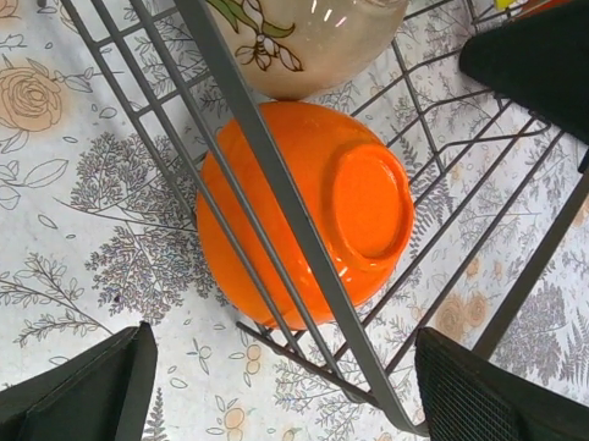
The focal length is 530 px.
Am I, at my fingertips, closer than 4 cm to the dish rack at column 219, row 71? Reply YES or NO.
NO

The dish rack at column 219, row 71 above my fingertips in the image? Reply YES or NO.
YES

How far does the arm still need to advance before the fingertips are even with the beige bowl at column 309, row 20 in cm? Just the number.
13.3

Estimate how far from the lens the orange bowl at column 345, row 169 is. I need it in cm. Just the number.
22.7

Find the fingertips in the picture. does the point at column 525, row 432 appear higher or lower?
lower

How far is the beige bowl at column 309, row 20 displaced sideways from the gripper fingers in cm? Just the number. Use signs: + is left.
-1.1

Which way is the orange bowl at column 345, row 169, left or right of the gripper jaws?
right

